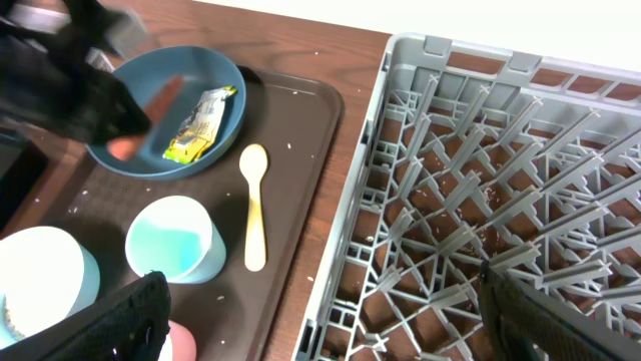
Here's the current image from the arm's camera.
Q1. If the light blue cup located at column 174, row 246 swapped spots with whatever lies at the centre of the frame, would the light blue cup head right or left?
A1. Right.

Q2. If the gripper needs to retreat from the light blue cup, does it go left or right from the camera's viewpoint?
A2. Right.

